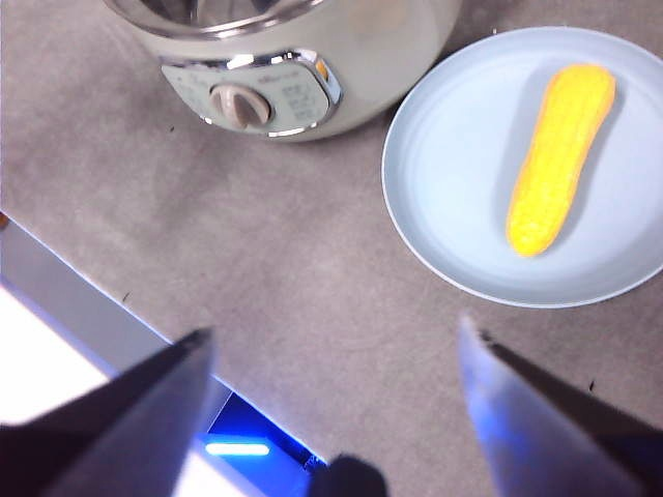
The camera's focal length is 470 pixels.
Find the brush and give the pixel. Not visible.
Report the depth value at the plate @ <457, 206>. About 0.331 m.
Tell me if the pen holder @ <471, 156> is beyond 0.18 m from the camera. Not in frame.
